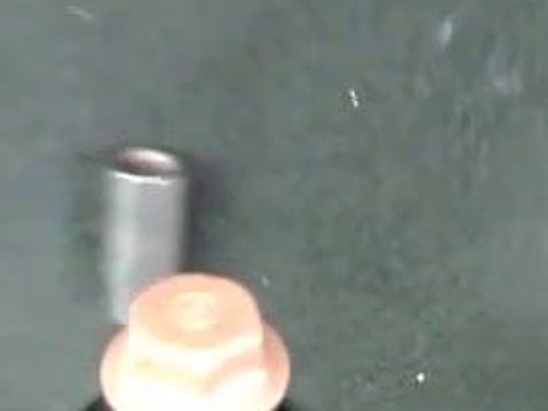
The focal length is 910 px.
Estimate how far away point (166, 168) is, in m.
0.189
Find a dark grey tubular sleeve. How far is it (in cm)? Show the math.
Location: (144, 218)
Edge pixels: (101, 235), (186, 235)
Span in the image = 186 − 101 = 85 px
True span ≈ 1.8 cm
Distance from the camera = focal length × true span ÷ span in the image = 910 × 1.8 ÷ 85 = 19.3 cm
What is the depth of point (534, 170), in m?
0.192
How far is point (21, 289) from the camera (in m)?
0.201
